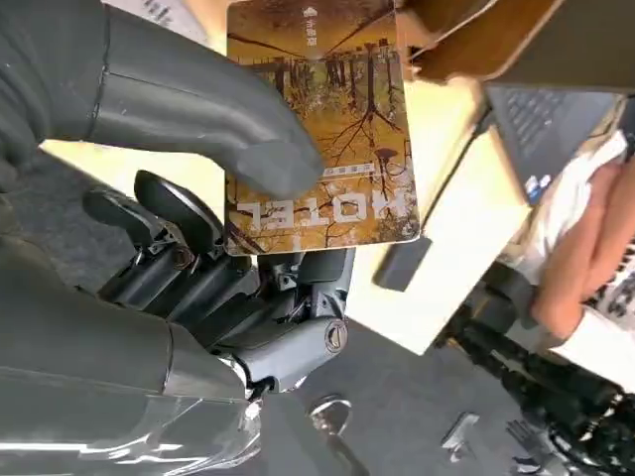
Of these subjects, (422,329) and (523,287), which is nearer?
(422,329)

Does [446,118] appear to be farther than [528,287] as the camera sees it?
No

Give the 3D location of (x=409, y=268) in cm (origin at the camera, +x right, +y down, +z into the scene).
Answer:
(10.6, 3.5, 50.0)

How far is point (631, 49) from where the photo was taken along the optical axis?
324 mm

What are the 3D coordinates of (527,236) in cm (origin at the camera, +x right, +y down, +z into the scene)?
(49.2, -0.4, 101.4)

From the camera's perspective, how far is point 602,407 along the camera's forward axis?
1.735m

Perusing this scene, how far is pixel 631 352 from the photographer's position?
868 mm

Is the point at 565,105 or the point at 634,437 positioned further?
the point at 634,437

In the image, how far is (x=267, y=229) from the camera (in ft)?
0.399

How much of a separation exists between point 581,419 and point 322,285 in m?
2.021

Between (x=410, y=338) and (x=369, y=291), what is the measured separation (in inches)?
6.49

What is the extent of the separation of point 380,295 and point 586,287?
687 mm

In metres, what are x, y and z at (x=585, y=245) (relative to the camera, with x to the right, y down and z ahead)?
(0.605, 0.017, 0.974)

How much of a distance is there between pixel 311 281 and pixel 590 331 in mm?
968

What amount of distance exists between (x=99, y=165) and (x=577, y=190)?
41.74 inches

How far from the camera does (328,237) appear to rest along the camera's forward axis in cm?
11.9

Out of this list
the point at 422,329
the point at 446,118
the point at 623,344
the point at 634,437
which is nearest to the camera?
the point at 446,118

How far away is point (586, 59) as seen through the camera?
13.63 inches

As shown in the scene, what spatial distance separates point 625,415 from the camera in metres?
1.703

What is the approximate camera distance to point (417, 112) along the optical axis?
41.2cm

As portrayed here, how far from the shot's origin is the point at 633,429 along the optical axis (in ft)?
5.444

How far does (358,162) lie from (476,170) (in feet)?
1.461

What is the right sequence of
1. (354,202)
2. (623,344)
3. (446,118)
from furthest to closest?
(623,344)
(446,118)
(354,202)
